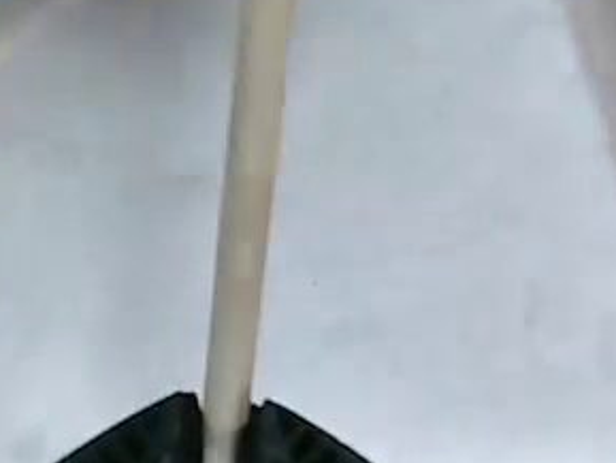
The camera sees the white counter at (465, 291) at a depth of 19.8 cm.
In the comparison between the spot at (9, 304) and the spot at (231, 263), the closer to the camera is the spot at (231, 263).
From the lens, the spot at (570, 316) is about 20.1 cm away.
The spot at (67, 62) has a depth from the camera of 18.0 cm.
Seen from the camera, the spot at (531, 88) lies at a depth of 19.1 cm.
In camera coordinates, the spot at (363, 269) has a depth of 19.4 cm.
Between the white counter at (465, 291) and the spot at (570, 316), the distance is 2.2 cm.
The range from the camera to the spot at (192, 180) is 18.7 cm.
